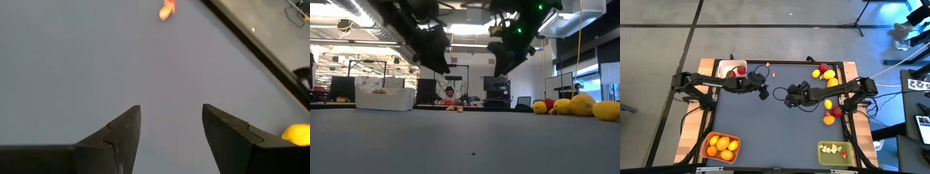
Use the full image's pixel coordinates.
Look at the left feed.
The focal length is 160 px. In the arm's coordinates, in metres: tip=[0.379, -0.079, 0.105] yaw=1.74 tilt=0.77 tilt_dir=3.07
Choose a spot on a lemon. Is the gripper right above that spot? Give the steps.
Lemon: at (296, 133)
Going straight down, the gripper lands at: (143, 130)
Offset right in the picture: about 0.236 m
Offset up in the picture: about 0.001 m
Picture right, in the arm's axes = (cos(yaw), sin(yaw)) = (cos(1.74), sin(1.74)) = (-0.168, 0.986)
Picture up, in the arm's axes = (-sin(yaw), cos(yaw)) = (-0.986, -0.168)
Move = offset right * picture right + offset up * picture up = 0.236 * (-0.168, 0.986) + 0.001 * (-0.986, -0.168) = (-0.041, 0.233) m
Target = tip + move = (0.379, -0.079) + (-0.041, 0.233) = (0.338, 0.154) m
Length of the move = sqrt((-0.041)^2 + 0.233^2) = 0.237 m
Lined up (within 0.02 m)? 0.237 >= 0.02, so no
